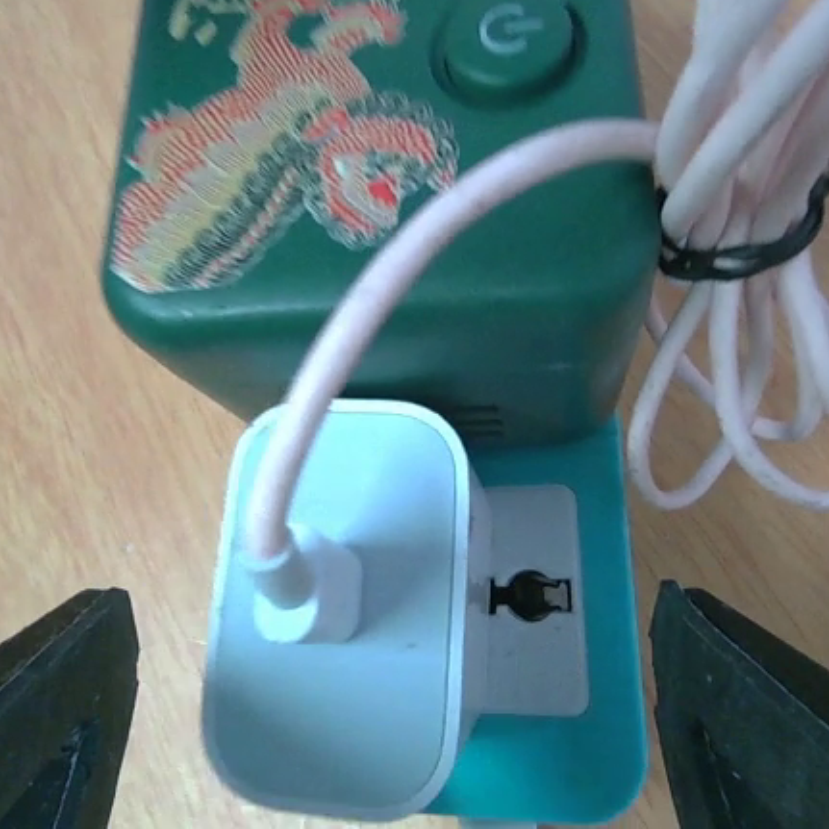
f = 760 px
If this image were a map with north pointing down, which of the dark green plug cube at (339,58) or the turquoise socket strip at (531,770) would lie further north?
the turquoise socket strip
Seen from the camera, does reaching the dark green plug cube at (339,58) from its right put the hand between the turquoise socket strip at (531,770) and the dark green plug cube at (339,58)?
yes
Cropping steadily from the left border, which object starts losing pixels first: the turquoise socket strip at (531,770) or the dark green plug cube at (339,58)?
the dark green plug cube
